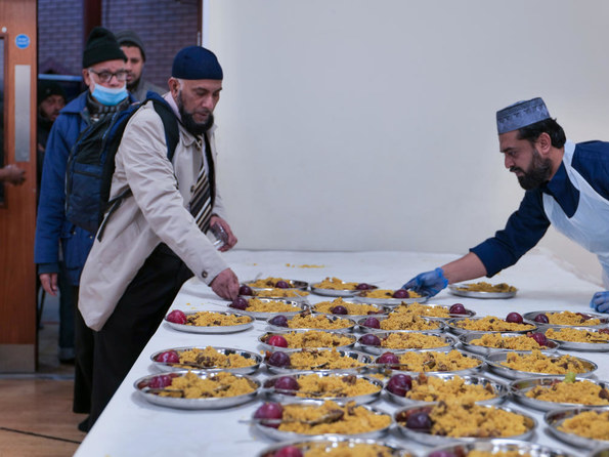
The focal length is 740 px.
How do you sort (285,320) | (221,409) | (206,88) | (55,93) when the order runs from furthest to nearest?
(55,93) → (206,88) → (285,320) → (221,409)

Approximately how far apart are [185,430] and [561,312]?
171 cm

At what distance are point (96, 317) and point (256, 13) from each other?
9.87ft

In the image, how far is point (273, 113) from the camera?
5.01 m

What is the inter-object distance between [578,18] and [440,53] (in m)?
0.96

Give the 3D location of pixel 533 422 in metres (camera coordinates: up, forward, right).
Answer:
(-0.33, 1.25, 0.39)

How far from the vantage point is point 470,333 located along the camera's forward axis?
2033mm

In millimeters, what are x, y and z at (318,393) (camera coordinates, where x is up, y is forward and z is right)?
(-314, 1400, 27)

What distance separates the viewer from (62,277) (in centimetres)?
473

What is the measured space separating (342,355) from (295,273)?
1.94 meters

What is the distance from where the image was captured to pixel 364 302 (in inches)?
106

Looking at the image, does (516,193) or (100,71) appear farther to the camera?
(516,193)

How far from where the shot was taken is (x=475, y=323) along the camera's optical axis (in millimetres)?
2169

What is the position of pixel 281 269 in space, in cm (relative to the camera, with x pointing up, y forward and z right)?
(-21, 380, -12)

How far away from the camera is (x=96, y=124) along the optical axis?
8.76 ft

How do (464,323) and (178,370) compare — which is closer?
(178,370)

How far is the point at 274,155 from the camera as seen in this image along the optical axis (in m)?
5.02

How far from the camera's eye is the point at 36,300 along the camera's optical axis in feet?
15.0

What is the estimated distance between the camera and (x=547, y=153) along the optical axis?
2.79 m

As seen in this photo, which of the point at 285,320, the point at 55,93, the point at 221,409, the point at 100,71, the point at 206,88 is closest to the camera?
the point at 221,409

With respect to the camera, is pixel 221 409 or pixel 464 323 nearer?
pixel 221 409

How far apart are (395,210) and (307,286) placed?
212 centimetres

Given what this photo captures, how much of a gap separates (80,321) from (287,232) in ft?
6.98
